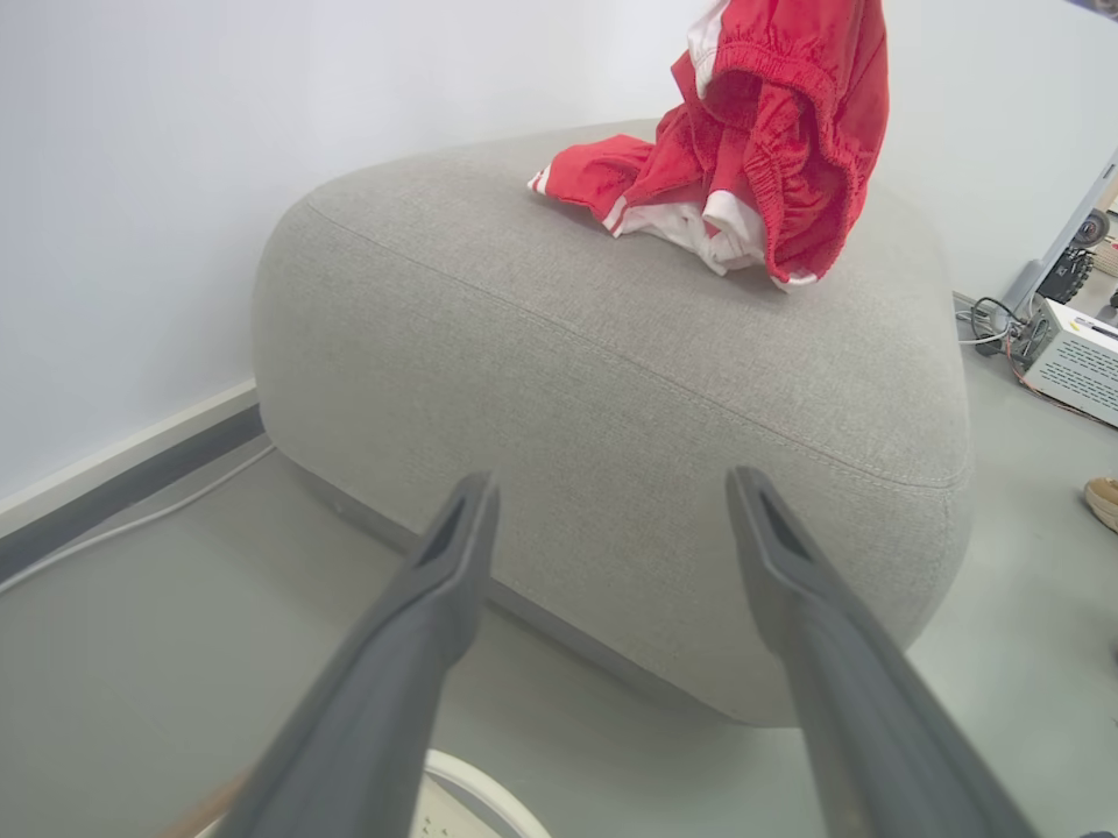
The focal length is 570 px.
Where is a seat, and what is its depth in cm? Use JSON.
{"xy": [623, 350], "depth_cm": 34.3}
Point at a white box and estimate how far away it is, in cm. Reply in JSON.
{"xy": [1101, 380], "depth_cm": 122.4}
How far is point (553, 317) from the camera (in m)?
0.353
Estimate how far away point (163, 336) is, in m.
0.497
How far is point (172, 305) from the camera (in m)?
0.490
